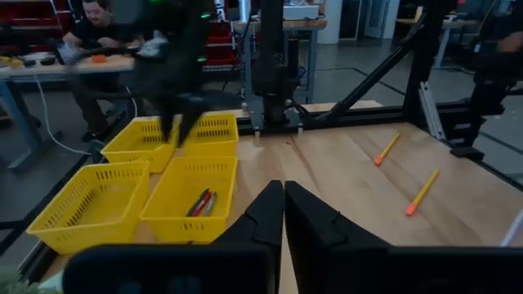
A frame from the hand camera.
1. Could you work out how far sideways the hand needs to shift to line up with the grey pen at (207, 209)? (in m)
Roughly 0.098 meters left for the grey pen at (207, 209).
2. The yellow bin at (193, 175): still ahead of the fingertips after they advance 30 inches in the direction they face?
no
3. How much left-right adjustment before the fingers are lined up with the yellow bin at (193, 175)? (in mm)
From here, 136 millimeters left.
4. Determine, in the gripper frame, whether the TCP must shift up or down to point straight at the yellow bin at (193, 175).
In the end effector's frame, pointing straight at the yellow bin at (193, 175) requires the gripper to move down.
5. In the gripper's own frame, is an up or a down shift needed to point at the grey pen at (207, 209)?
In the tool frame, the vertical direction toward the grey pen at (207, 209) is down.
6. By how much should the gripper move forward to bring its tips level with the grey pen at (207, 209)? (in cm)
That'd be 26.2 centimeters.
